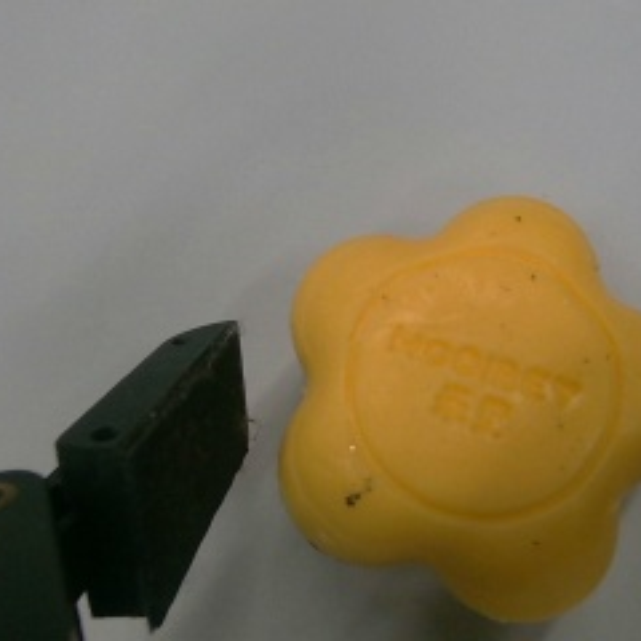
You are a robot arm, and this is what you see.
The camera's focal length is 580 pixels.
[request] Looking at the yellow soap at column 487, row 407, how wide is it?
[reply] 5.9 cm
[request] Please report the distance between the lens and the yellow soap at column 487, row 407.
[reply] 8.2 cm
